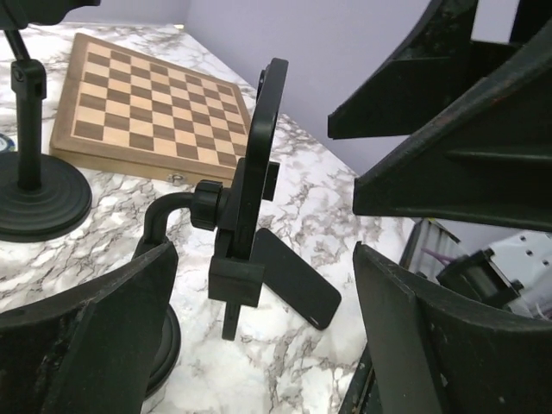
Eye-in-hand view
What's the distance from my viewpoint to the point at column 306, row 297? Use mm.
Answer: Approximately 427 millimetres.
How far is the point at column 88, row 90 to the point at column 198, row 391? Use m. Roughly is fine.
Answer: Approximately 0.41 metres.
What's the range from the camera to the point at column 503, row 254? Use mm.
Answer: Approximately 405 millimetres.
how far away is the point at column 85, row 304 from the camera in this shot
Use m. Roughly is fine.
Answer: Approximately 0.08 metres.
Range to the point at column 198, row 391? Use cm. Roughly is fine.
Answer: Approximately 30 centimetres.
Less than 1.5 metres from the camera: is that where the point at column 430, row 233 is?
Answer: Yes.
